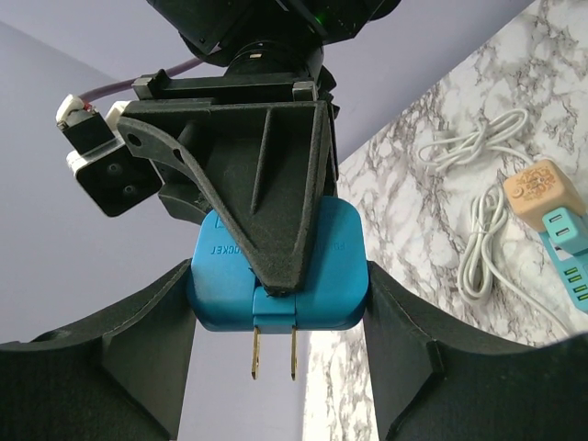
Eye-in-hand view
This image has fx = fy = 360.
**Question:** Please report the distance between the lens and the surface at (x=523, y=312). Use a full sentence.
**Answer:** The distance between the camera and the surface at (x=523, y=312) comes out to 454 mm.

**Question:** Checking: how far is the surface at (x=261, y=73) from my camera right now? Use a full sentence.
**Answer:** Looking through the camera, the surface at (x=261, y=73) is about 192 mm away.

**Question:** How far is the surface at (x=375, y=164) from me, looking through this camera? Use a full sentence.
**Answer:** In camera coordinates, the surface at (x=375, y=164) has a depth of 858 mm.

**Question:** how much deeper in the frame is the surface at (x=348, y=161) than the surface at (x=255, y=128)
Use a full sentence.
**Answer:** How much farther the surface at (x=348, y=161) is than the surface at (x=255, y=128) from the camera: 808 mm.

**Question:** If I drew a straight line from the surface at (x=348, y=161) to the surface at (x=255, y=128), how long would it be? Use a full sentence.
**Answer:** The distance separating the surface at (x=348, y=161) and the surface at (x=255, y=128) is roughly 833 mm.

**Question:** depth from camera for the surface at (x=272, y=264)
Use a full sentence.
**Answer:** The depth of the surface at (x=272, y=264) is 121 mm.

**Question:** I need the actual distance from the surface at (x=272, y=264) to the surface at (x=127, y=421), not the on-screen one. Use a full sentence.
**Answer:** Going straight from the surface at (x=272, y=264) to the surface at (x=127, y=421) covers 59 mm.

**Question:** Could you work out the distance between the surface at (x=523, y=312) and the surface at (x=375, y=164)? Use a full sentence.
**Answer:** Measured point to point, the surface at (x=523, y=312) and the surface at (x=375, y=164) are 488 mm apart.

